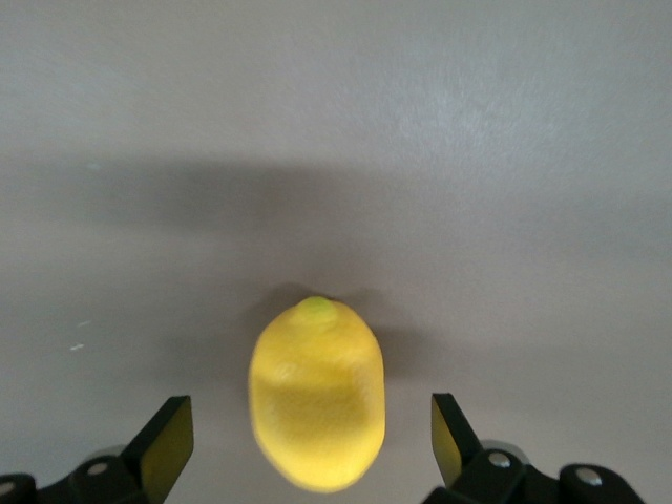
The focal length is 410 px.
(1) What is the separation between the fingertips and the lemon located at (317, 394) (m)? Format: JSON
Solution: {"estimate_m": 0.004}
